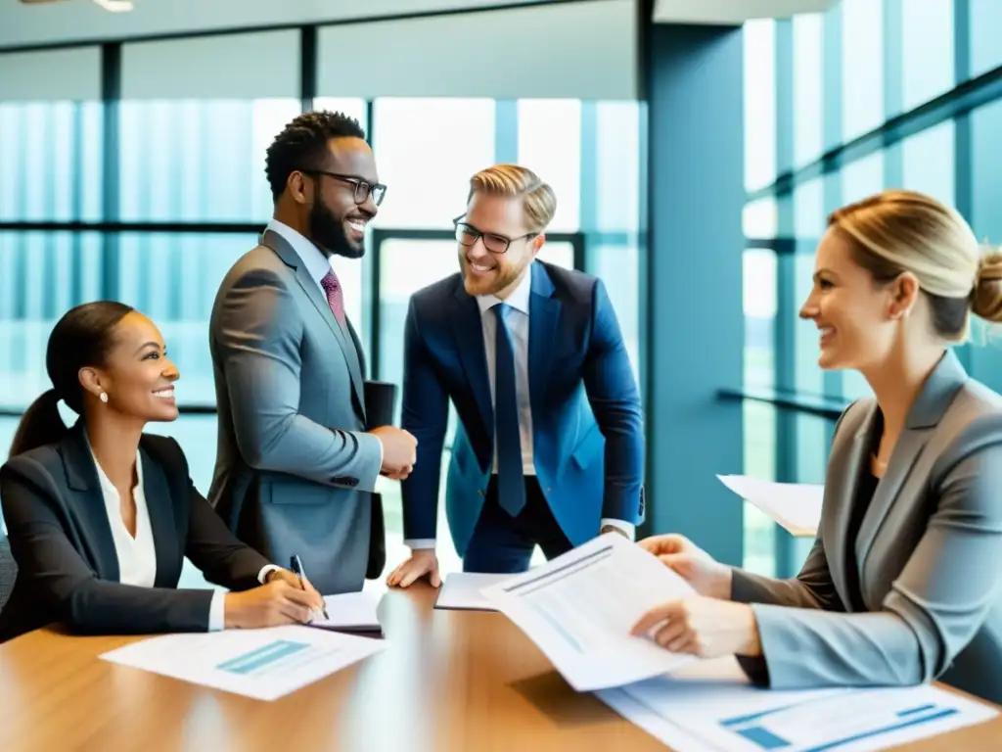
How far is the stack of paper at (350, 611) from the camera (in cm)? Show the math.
Endpoints: (309, 624), (382, 633)
Actual span ≈ 12.2 cm
Span in pixels = √((382 - 309)² + (633 - 624)²) = 74 px
Focal length ≈ 930 px
Depth = focal length · actual span / span in pixels = 930 · 12.2 / 74 = 153.3 cm
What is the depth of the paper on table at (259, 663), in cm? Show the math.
Endpoints: (104, 660), (383, 640)
Actual span ≈ 39.0 cm
Span in pixels = √((383 - 104)² + (660 - 640)²) = 280 px
Depth = focal length · actual span / span in pixels = 930 · 39.0 / 280 = 129.5 cm
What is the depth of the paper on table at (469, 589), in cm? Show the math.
Endpoints: (434, 606), (515, 574)
Actual span ≈ 16.3 cm
Span in pixels = √((515 - 434)² + (606 - 574)²) = 87 px
Depth = focal length · actual span / span in pixels = 930 · 16.3 / 87 = 174.2 cm
